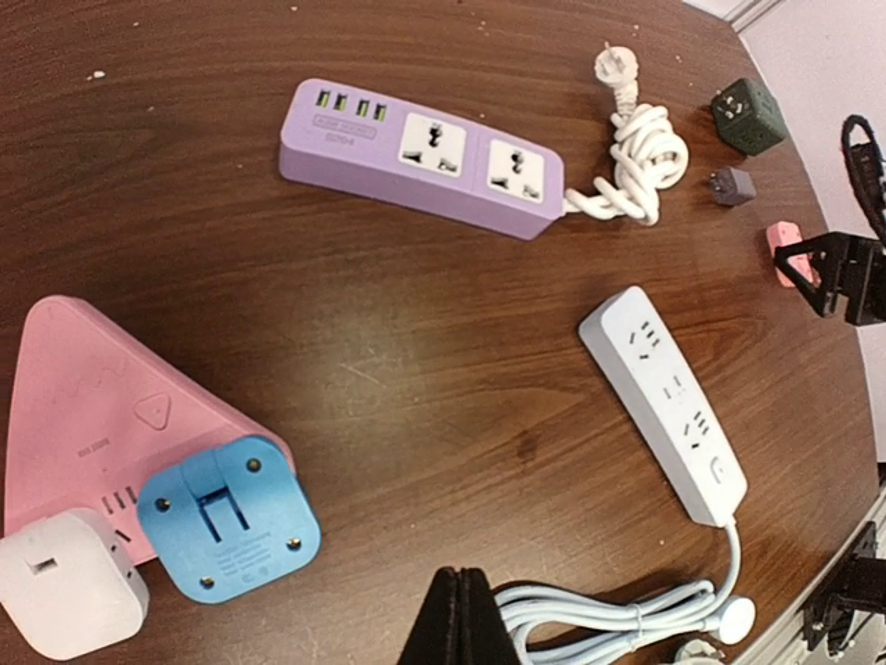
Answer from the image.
[request] Toward the pink triangular socket at pixel <83, 401>, how far does the purple power strip at pixel <422, 155> need to go in each camera direction: left/right, up/down, forward/back? Measure in metres. No need to be exact. Count right and down and forward as positive. Answer in JSON.
[reply] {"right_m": -0.13, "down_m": 0.12, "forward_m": -0.09}
[request] Which way, up or down in the image, would the white power strip at pixel <665, 405> have to slide to end up at the blue plug? Answer in JSON.
[reply] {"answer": "down"}
[request] How should the gripper move laterally to back off from the blue plug: to the right or to the left? Answer in JSON.
[reply] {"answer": "right"}
[request] Does a 0.08 m forward stroke of the gripper leave the fingertips short of the blue plug? Answer in JSON.
[reply] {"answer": false}
[request] Taking the purple power strip at pixel <422, 155> as the fixed target, in which direction, right or left, must the white power strip at pixel <665, 405> travel within the frame? Answer in JSON.
[reply] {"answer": "left"}
[request] is the white power strip at pixel <665, 405> closer to the camera than the blue plug or farther? one word please
Answer in JSON.
[reply] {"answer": "farther"}
